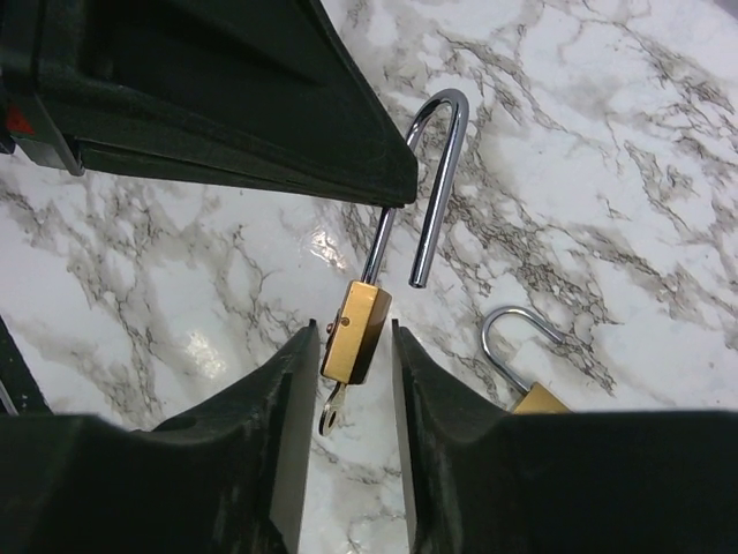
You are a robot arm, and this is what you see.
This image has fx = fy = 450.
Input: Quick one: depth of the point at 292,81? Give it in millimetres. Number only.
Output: 102
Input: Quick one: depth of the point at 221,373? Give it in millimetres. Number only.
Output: 376
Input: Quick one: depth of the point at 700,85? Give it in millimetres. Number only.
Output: 408
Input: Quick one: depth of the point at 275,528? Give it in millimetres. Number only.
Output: 80
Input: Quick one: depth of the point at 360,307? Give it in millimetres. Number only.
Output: 113
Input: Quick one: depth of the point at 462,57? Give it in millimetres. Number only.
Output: 431
